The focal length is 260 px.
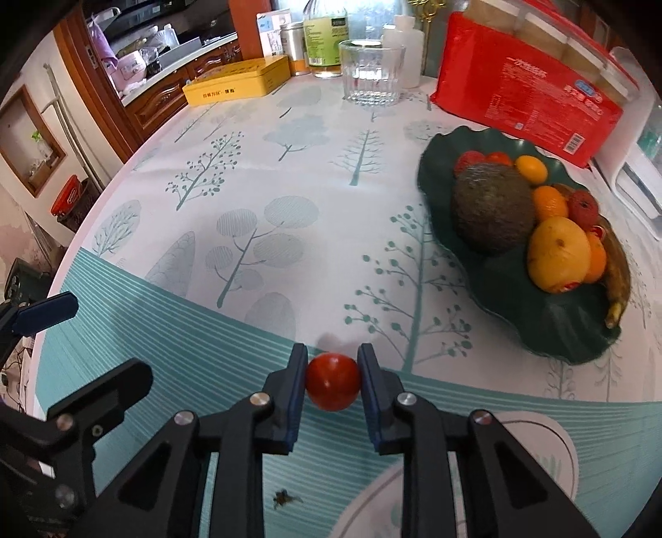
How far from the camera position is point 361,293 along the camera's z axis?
158 millimetres

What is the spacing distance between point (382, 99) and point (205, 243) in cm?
27.3

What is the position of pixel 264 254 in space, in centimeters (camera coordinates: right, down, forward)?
(-4.8, -2.2, 17.5)

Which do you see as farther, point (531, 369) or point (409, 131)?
point (409, 131)

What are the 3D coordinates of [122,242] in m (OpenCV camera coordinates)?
(-0.224, -0.045, 0.199)

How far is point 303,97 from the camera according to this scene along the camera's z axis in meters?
0.287

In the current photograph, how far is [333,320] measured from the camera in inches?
5.98

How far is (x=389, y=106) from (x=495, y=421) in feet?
1.116

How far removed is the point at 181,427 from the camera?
0.059 metres

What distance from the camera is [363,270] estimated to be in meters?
0.164

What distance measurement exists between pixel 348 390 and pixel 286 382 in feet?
0.098

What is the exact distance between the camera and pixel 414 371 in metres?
0.135

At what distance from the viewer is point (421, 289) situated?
0.156m

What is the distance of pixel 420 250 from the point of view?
0.168m

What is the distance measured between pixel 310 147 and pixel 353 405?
0.229 m

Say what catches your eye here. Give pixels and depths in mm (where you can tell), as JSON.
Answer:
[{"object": "dark green leaf-shaped dish", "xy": [550, 323]}, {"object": "clear glass", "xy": [372, 72]}, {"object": "tomato", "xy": [332, 380], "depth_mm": 102}, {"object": "yellow tin", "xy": [240, 81], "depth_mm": 281}, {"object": "red package", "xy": [521, 91]}, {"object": "avocado", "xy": [492, 206], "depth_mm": 117}]

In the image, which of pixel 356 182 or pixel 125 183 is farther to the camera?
pixel 125 183

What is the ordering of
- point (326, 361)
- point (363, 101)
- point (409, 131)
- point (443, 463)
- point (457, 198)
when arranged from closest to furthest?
point (443, 463) → point (326, 361) → point (457, 198) → point (409, 131) → point (363, 101)
